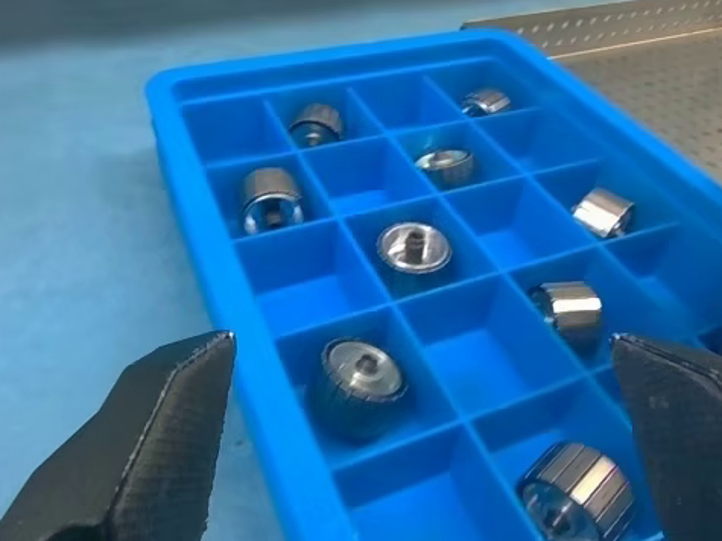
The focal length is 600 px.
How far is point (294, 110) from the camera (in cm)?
34.5
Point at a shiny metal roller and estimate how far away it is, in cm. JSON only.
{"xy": [576, 496], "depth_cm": 19.1}
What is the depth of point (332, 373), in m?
0.223
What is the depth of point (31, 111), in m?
0.385
